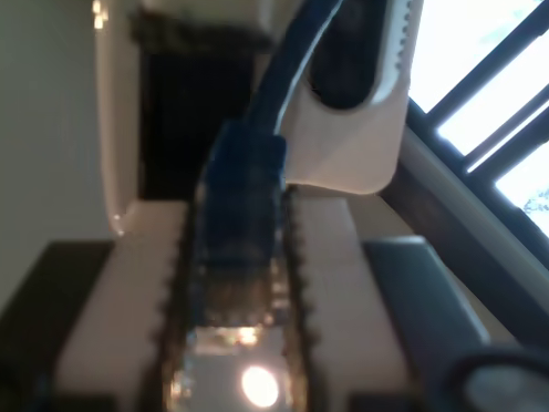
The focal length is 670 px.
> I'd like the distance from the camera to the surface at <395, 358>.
The surface at <395, 358> sits about 0.08 m away.
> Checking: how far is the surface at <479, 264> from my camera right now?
The surface at <479, 264> sits about 2.12 m away.
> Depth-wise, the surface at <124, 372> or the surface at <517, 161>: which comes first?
It looks like the surface at <124, 372> is nearer.
